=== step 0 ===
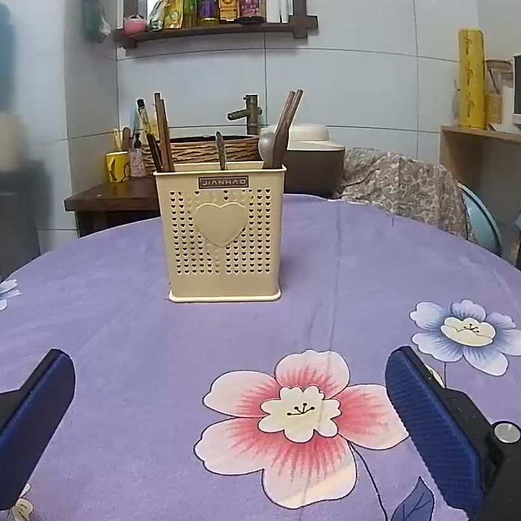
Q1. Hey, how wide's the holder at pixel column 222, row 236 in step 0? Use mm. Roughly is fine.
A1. 131

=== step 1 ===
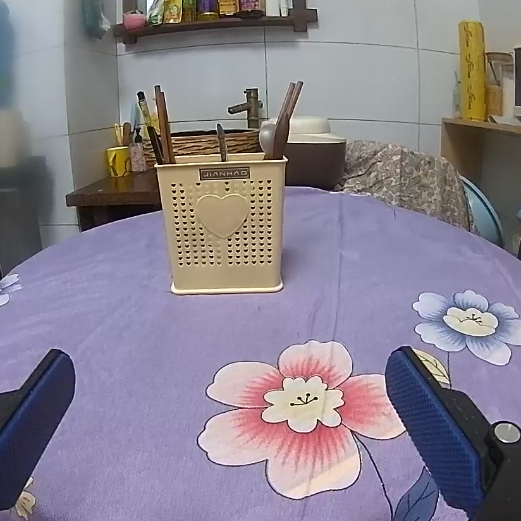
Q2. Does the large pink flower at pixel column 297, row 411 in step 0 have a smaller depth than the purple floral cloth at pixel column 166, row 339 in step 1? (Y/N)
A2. Y

